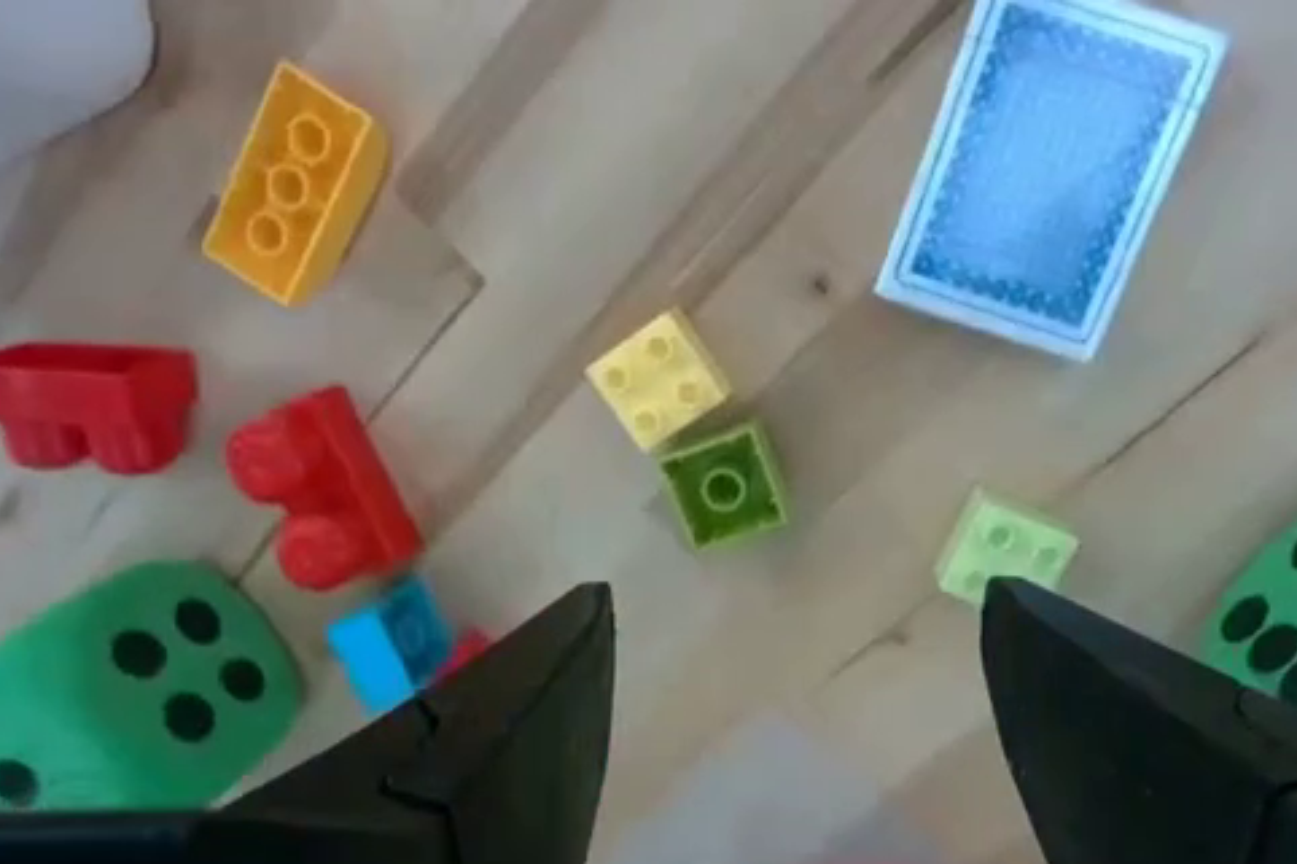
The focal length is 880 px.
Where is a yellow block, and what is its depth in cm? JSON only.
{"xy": [316, 152], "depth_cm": 26.2}
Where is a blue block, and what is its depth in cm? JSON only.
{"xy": [394, 636], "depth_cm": 29.2}
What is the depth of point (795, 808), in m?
0.325
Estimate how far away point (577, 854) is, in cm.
9.0
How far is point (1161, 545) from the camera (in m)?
0.283
